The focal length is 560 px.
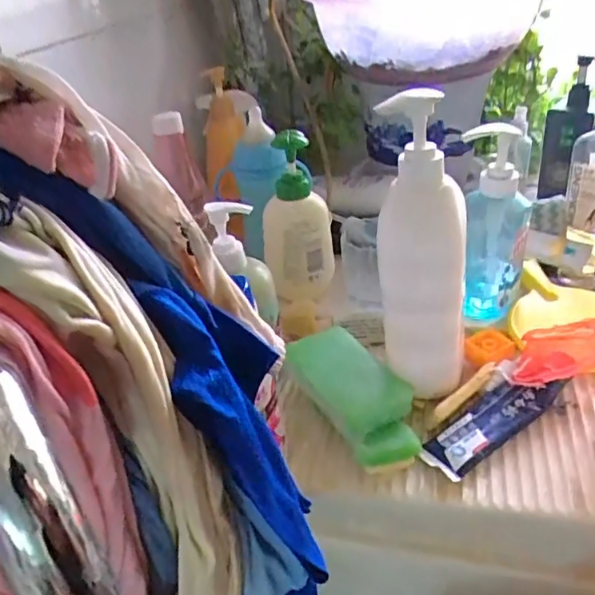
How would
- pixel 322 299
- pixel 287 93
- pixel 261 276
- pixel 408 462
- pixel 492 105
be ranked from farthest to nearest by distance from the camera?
1. pixel 492 105
2. pixel 287 93
3. pixel 322 299
4. pixel 261 276
5. pixel 408 462

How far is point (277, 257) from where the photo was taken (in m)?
0.613

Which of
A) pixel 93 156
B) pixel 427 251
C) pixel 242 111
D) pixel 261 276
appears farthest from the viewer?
pixel 242 111

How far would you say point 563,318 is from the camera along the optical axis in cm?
59.6

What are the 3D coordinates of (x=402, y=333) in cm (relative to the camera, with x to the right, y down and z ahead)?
(8.9, 3.0, 47.8)

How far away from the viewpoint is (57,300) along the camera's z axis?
0.173m

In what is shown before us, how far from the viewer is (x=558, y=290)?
23.31 inches

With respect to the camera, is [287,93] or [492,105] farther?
[492,105]

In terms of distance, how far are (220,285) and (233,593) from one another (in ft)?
0.497

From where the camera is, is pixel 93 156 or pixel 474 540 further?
pixel 474 540

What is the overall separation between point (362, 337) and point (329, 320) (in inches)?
1.61

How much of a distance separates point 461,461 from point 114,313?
33.6cm

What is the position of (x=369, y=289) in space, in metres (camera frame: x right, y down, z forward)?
(0.077, -0.009, 0.600)

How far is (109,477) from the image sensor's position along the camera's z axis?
212mm

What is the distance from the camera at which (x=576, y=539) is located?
406mm

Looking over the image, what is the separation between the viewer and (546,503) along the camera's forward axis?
0.414 meters

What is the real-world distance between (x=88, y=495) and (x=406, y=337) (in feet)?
1.056

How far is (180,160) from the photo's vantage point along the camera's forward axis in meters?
0.593

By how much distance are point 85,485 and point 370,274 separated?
42.8 centimetres

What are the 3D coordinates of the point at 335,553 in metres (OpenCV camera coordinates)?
(0.032, 0.214, 0.470)

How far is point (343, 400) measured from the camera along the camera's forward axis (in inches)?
18.84

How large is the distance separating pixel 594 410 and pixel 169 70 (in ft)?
2.125
